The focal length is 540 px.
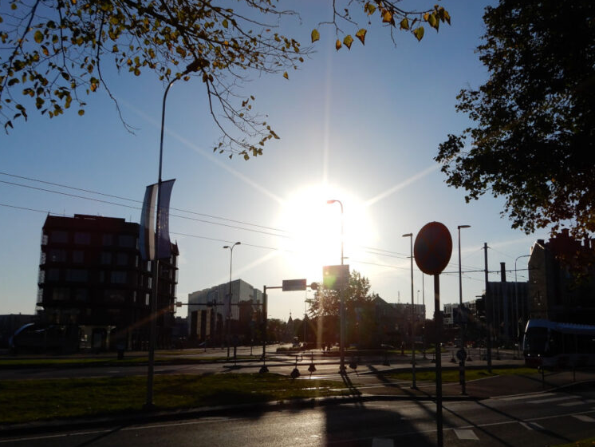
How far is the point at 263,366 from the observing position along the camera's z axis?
2917 centimetres

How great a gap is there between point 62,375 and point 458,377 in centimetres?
2027

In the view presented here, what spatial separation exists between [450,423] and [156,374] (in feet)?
57.4

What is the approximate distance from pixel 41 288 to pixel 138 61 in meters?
78.4

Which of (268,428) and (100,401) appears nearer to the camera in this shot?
(268,428)

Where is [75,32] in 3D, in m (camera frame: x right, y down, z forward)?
(-2.84, -2.44, 7.18)

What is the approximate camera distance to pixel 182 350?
7933 cm

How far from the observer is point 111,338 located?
76871 millimetres

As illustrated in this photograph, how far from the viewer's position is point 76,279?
7745 centimetres

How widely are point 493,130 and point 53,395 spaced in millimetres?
14312

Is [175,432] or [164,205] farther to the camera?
[164,205]

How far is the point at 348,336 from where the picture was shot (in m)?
74.2

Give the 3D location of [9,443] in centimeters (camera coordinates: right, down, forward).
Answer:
(-541, 414, 1016)

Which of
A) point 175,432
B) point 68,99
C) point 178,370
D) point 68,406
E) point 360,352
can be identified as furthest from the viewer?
point 360,352

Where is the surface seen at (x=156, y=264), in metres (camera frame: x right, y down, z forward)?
(-4.23, 1.25, 16.41)

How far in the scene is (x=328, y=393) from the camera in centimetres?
1901

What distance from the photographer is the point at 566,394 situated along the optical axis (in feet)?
71.2

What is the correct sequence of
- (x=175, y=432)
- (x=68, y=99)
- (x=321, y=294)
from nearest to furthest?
(x=68, y=99), (x=175, y=432), (x=321, y=294)

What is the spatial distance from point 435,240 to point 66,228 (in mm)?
79841

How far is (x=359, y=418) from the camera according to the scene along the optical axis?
541 inches

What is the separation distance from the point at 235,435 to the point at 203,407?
412cm

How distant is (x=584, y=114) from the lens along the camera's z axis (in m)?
11.1

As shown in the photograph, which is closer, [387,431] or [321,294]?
[387,431]
